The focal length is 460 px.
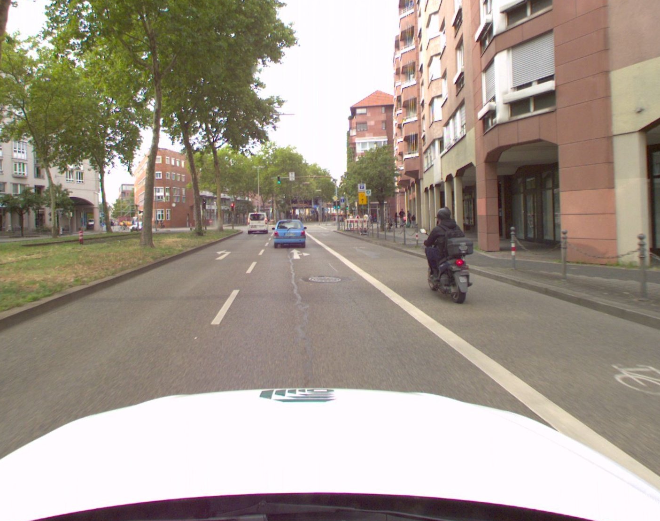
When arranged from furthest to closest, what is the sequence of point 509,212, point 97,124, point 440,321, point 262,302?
point 97,124 > point 509,212 > point 262,302 > point 440,321

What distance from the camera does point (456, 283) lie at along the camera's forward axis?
769cm

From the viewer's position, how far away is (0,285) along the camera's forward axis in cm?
843

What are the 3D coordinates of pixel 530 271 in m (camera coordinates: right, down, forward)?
(4.57, 0.22, 11.08)

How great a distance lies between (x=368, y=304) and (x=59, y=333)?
4690 millimetres

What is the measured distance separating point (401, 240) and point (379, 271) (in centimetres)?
1225

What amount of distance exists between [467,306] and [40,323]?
6553 millimetres

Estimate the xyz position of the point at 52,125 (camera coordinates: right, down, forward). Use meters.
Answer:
(-21.70, -10.38, 32.90)

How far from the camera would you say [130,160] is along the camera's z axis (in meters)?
42.9

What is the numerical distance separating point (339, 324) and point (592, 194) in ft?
28.6

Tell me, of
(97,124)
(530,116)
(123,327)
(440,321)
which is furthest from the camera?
(97,124)

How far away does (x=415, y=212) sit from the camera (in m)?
47.2

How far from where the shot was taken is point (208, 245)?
23.4 meters

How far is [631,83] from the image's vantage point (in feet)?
35.8

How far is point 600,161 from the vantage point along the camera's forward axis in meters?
11.6

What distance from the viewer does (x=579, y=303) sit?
26.9 feet

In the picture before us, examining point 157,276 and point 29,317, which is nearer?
point 29,317

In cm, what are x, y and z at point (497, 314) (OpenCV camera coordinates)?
(247, 78, 723)

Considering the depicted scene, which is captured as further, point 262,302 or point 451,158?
point 451,158

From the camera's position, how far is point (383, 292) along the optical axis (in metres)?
9.15

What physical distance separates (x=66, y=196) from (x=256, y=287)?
5517 centimetres

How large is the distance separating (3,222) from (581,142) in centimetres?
6342
